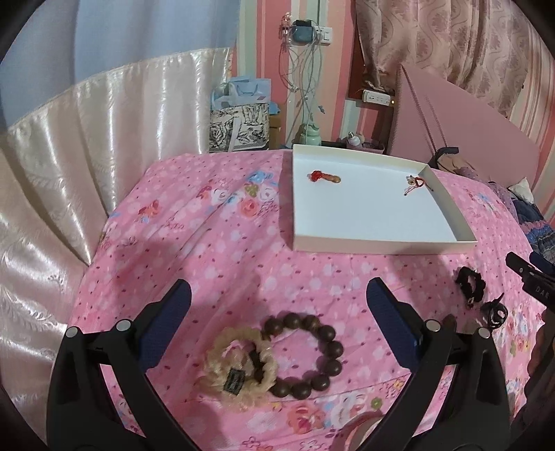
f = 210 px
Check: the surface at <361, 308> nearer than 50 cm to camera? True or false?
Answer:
True
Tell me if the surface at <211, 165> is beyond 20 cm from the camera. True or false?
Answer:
True
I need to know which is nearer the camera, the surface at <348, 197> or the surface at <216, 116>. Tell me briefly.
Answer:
The surface at <348, 197> is the nearer one.
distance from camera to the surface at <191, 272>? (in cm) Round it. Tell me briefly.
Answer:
Looks like 23 cm.
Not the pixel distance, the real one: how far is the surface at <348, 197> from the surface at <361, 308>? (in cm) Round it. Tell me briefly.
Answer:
20 cm or so.
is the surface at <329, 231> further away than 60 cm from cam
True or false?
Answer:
False
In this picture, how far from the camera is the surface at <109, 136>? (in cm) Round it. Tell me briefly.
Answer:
The camera is 27 cm from the surface at <109, 136>.
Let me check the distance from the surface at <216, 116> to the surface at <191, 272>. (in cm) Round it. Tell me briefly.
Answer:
Close to 53 cm.
